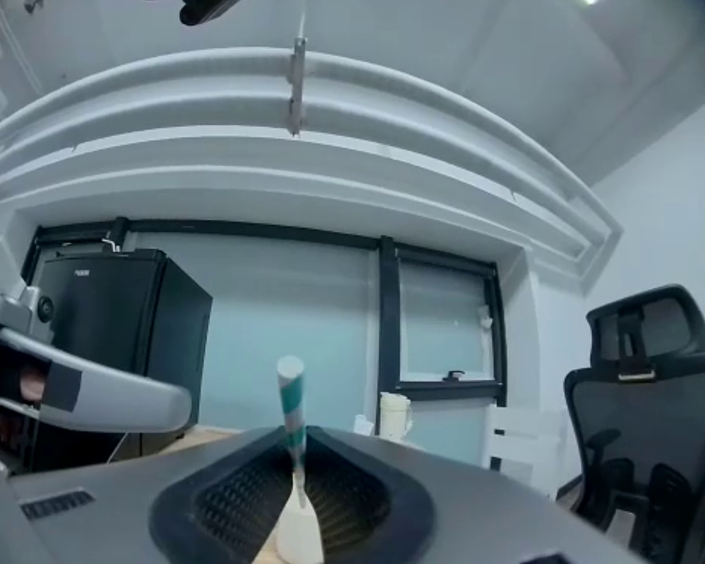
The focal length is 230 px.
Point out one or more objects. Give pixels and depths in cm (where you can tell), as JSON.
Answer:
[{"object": "cup", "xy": [393, 415], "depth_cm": 65.7}, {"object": "straw", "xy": [292, 397]}]

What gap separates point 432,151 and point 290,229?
0.85 meters

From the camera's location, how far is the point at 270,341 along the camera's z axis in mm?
1098

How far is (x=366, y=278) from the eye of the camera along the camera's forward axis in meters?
1.39

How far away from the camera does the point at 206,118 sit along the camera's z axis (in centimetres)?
76.8

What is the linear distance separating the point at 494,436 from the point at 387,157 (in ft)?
4.63

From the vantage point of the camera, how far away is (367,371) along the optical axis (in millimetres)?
1200

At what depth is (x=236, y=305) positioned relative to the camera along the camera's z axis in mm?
1106

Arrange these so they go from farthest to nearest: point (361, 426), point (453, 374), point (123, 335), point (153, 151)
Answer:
point (453, 374) > point (153, 151) > point (361, 426) > point (123, 335)

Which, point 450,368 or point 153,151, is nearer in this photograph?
point 153,151

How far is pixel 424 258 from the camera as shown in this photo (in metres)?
1.47

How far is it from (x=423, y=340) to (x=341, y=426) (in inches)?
27.34

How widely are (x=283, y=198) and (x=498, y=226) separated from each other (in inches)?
52.87

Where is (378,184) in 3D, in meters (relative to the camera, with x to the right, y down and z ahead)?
(0.148, -0.528, 1.233)

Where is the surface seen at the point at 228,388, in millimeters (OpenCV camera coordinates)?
(-614, 533, 948)

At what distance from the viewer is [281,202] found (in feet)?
3.58

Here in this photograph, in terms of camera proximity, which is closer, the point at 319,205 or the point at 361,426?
the point at 361,426

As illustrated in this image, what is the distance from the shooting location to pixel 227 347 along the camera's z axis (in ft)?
3.33
